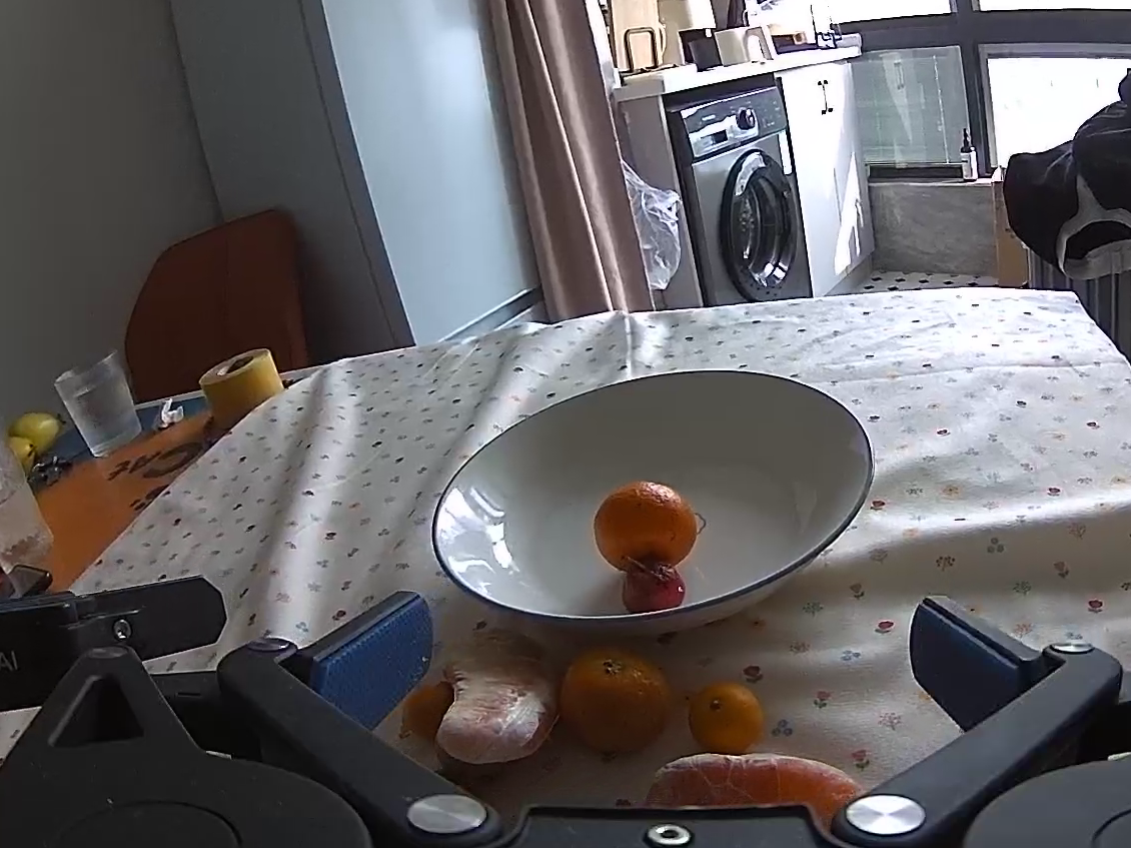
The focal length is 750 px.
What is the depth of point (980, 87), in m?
2.46
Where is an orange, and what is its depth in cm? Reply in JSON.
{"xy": [610, 697], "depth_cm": 24.1}
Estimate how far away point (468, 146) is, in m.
1.24
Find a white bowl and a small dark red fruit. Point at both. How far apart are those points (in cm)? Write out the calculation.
White bowl: pixel (766, 458), depth: about 38.3 cm
Small dark red fruit: pixel (655, 584), depth: about 29.6 cm
Gap across the image: about 7.3 cm
Depth gap = 38.3 - 29.6 = 8.7 cm
Total distance = sqrt(gap across the image^2 + depth gap^2) = sqrt(7.3^2 + 8.7^2) = 11.4 cm
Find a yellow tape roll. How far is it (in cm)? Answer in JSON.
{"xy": [237, 385], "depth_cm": 62.5}
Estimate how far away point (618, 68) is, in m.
1.69
